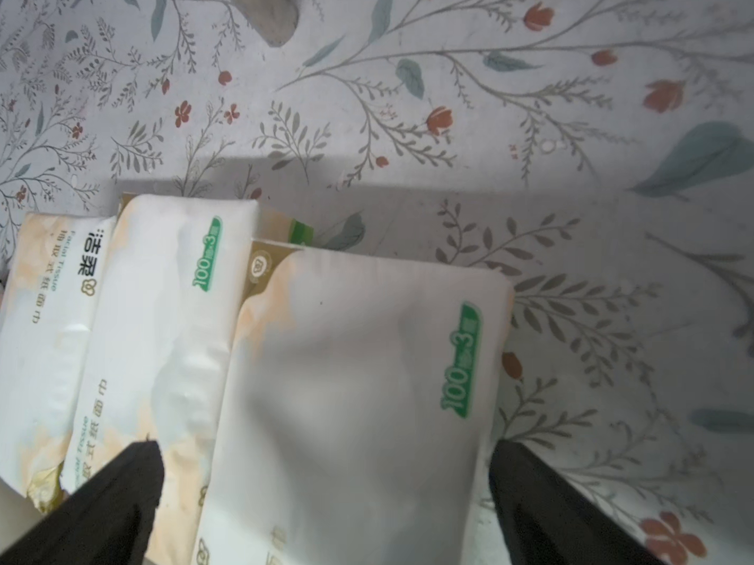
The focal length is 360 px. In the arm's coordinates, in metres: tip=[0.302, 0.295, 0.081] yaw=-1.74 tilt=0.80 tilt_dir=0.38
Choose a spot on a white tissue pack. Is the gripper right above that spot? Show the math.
White tissue pack: pixel (356, 415)
Spot straight below the gripper: (342, 455)
Error right in the picture ≈ 0.004 m
Error up in the picture ≈ 0.011 m
Picture right, in the arm's axes = (cos(yaw), sin(yaw)) = (cos(-1.74), sin(-1.74)) = (-0.168, -0.986)
Picture up, in the arm's axes = (-sin(yaw), cos(yaw)) = (0.986, -0.168)
Move = error right * picture right + error up * picture up = 0.004 * (-0.168, -0.986) + 0.011 * (0.986, -0.168) = (0.010, -0.006) m
Goal = tip + move = (0.302, 0.295) + (0.010, -0.006) = (0.312, 0.289) m
Length of the move = sqrt(0.010^2 + (-0.006)^2) = 0.012 m
Lined up (within 0.02 m)? 0.012 < 0.02, so yes
